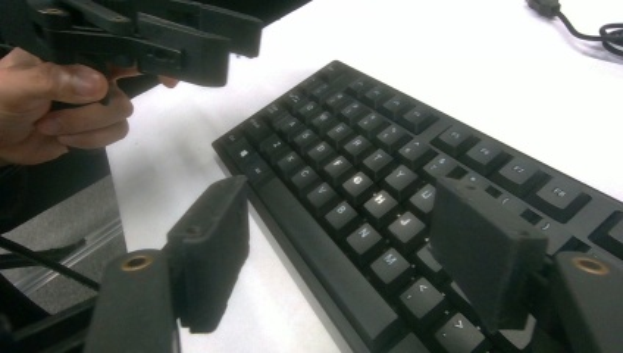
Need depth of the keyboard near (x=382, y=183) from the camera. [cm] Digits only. 17.7
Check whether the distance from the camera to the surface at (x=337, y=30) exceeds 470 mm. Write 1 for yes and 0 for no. 0
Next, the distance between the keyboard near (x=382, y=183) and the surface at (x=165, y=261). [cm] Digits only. 13.2
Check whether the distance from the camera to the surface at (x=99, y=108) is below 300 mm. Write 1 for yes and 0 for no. 1
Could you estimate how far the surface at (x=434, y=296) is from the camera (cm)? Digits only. 13.1
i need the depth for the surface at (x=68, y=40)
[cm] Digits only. 13.3
